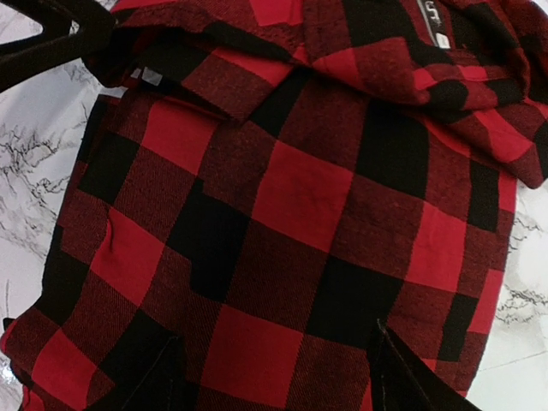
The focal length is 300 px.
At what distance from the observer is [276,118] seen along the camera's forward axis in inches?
5.23

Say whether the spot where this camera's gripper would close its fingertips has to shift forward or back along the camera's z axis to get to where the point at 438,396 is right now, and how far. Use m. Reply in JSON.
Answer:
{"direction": "back", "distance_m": 0.041}

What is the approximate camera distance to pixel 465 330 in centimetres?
12.8

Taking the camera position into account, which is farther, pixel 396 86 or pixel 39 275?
pixel 39 275

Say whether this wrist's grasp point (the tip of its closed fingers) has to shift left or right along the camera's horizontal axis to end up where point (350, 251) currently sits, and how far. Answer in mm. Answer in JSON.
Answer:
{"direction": "right", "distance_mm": 36}

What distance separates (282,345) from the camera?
0.392 feet

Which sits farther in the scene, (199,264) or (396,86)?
(199,264)

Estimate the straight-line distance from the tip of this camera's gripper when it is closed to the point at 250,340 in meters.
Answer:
0.028

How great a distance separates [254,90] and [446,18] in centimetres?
13.1

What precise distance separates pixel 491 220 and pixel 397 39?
4.51 inches

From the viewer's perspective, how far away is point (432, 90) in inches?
4.14

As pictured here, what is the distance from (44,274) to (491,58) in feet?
1.012

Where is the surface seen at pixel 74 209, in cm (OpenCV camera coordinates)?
(-10.3, 0.3, 13.5)

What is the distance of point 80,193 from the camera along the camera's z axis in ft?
0.447

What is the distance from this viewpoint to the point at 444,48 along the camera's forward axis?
131mm

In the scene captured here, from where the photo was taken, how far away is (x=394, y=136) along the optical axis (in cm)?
12.8

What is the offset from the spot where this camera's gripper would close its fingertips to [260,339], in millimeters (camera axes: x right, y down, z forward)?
(-4, 7, 26)

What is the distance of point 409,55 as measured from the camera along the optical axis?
4.04 inches

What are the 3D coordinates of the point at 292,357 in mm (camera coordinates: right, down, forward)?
(11, 68, 118)

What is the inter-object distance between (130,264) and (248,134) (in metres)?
0.084

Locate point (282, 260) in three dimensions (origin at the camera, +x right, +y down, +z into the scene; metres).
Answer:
(0.007, 0.025, 0.127)

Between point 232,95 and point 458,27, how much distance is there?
149 mm

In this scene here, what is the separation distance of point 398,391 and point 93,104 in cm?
20.7

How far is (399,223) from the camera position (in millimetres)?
125
